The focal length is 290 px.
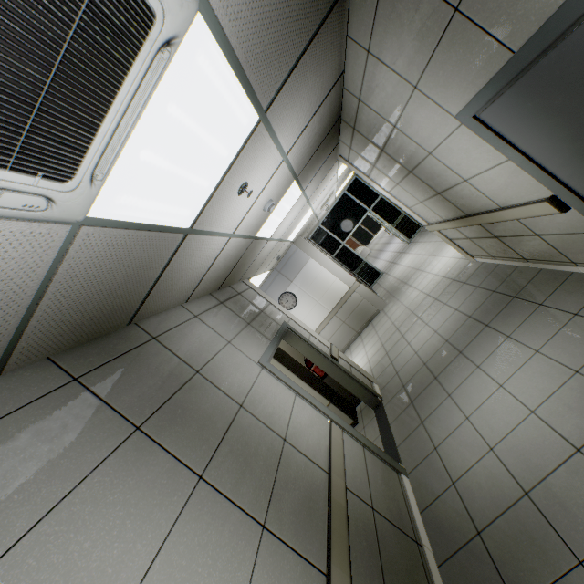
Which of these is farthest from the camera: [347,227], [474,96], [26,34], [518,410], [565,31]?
[347,227]

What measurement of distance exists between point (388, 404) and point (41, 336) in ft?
15.3

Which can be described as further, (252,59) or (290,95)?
(290,95)

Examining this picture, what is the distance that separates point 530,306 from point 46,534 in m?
4.59

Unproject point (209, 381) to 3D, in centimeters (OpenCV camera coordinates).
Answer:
(-73, 79, 258)

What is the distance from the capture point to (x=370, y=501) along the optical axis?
2.63 metres

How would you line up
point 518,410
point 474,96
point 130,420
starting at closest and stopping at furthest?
point 130,420 < point 474,96 < point 518,410

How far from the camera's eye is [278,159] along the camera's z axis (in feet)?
9.60

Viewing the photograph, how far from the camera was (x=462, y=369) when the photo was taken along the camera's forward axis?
12.6 ft

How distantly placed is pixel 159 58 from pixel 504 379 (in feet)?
12.7

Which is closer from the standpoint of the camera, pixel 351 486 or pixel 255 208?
pixel 351 486

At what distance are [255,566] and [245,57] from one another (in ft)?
8.81

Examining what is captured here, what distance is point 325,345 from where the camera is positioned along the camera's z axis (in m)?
5.62

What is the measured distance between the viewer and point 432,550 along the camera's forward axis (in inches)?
101

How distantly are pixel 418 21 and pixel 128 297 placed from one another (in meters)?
2.67

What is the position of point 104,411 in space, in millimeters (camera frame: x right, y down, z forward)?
(-1120, 711, 1744)

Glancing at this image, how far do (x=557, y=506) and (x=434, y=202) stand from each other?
3690 millimetres

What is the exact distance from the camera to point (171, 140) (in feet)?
4.76

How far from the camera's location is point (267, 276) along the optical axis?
8.68 m

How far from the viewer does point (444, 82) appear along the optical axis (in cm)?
214

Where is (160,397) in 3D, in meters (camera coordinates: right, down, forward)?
(-0.94, 0.75, 2.09)

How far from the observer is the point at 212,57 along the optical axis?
1324mm

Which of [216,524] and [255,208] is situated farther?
[255,208]
